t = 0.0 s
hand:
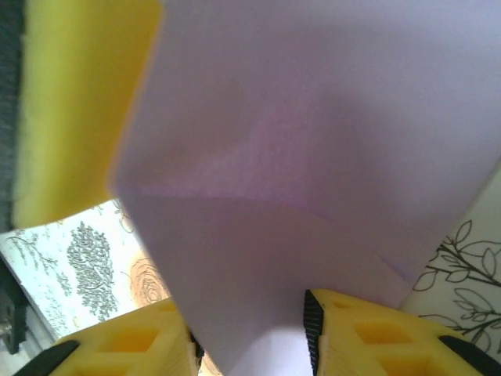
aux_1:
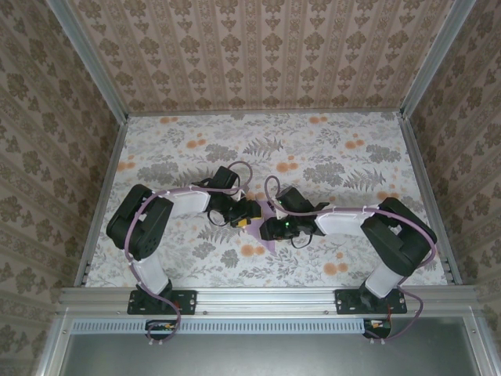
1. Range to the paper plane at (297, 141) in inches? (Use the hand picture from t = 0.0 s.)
Maybe 3.2in.
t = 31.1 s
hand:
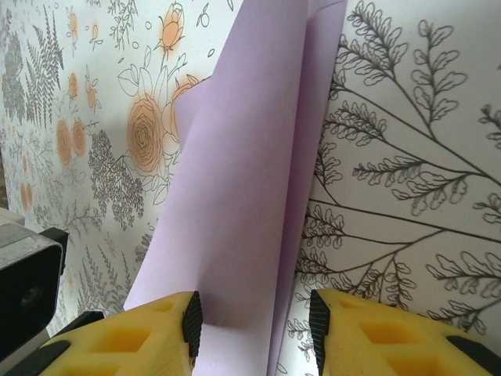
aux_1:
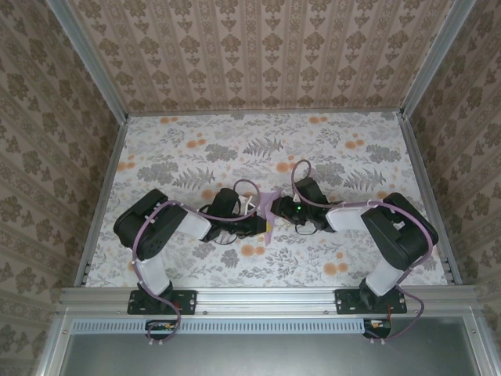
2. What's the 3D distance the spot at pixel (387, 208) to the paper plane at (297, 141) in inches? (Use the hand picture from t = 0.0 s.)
roughly 1.1in
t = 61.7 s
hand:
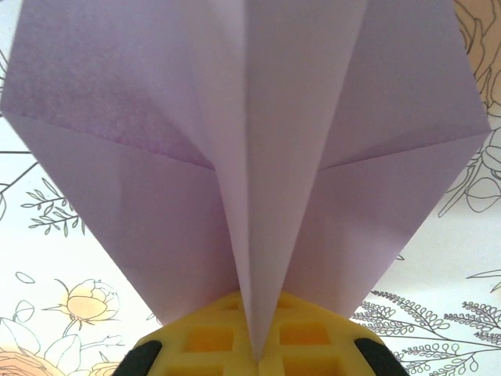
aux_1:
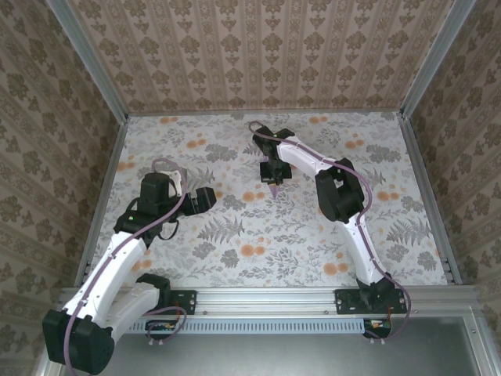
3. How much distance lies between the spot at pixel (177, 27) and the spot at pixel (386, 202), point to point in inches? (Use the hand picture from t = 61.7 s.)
2.5in or so.
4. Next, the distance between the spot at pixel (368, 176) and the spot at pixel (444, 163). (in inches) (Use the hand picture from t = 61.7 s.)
0.8in
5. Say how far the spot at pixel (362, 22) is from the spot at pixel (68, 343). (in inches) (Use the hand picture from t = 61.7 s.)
I get 5.2in.
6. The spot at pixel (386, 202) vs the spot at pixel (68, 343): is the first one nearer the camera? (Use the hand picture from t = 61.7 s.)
Yes.
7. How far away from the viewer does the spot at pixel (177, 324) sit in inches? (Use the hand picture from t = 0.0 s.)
2.7in or so.
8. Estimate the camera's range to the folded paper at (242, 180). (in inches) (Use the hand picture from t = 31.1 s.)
Close to 3.8in.
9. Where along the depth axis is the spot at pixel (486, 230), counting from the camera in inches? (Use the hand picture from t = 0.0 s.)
Depth: 2.6in.
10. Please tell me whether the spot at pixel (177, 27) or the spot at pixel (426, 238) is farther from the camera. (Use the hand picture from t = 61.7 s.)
The spot at pixel (426, 238) is farther.
